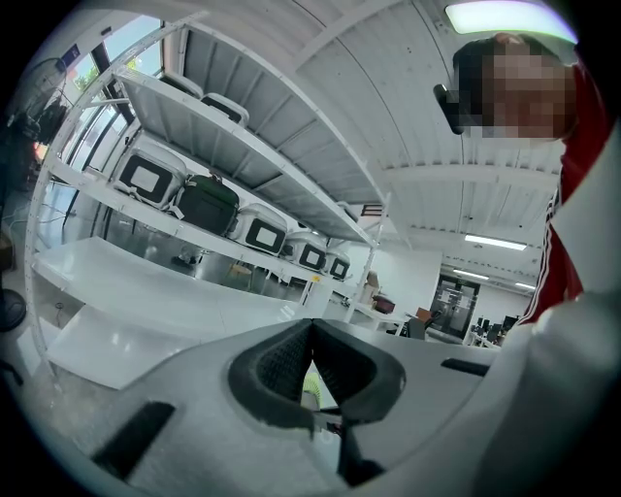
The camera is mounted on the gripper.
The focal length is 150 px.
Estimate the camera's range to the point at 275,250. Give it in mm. 882
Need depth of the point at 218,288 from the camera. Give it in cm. 99
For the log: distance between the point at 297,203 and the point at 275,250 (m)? 0.41
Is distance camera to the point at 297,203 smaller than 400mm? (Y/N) N
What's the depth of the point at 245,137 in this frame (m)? 0.47
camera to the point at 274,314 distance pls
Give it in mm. 1005
